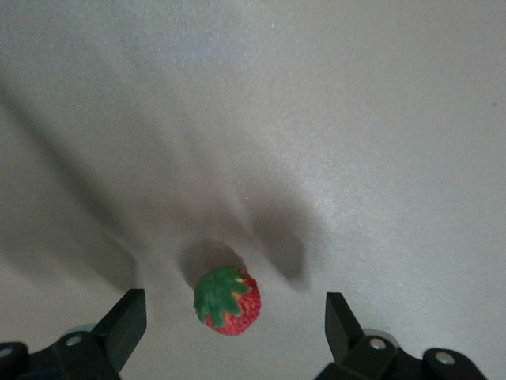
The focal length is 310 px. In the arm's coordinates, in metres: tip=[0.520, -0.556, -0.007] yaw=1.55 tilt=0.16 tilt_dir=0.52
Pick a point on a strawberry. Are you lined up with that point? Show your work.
Strawberry: at (227, 294)
Going straight down, the gripper lands at: (236, 309)
Gap right in the picture ≈ -0.003 m
Gap up in the picture ≈ 0.021 m
Picture right, in the arm's axes = (cos(yaw), sin(yaw)) = (cos(1.55), sin(1.55)) = (0.021, 1.000)
Picture up, in the arm's axes = (-sin(yaw), cos(yaw)) = (-1.000, 0.021)
Move = gap right × picture right + gap up × picture up = -0.003 × (0.021, 1.000) + 0.021 × (-1.000, 0.021) = (-0.021, -0.003) m
Goal = tip + move = (0.520, -0.556) + (-0.021, -0.003) = (0.499, -0.559) m
Length of the move = √((-0.021)² + (-0.003)²) = 0.021 m
Lined up (within 0.02 m)? 0.021 ≥ 0.02, so no
